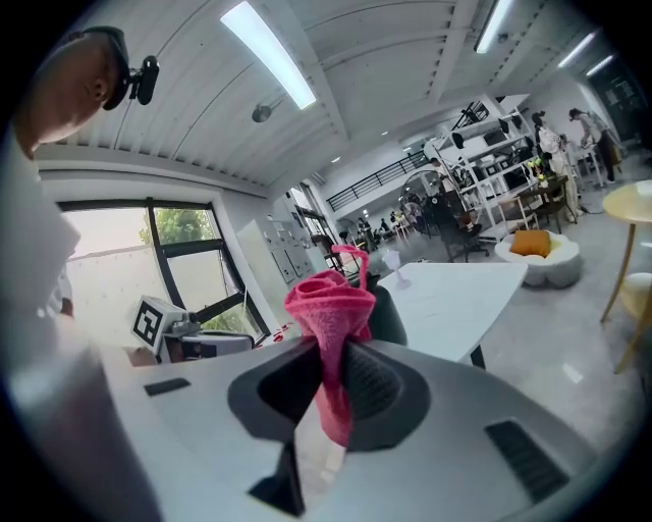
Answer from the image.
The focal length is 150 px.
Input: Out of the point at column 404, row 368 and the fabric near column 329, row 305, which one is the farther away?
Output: The fabric near column 329, row 305.
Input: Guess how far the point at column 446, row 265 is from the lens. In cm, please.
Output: 63.0cm.
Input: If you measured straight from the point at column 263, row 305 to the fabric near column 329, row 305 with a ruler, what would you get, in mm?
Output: 2197mm.
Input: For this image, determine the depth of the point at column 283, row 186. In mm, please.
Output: 2912mm.
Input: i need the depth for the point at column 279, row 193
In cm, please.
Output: 296.2cm.
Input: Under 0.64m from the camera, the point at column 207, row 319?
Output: Nope.
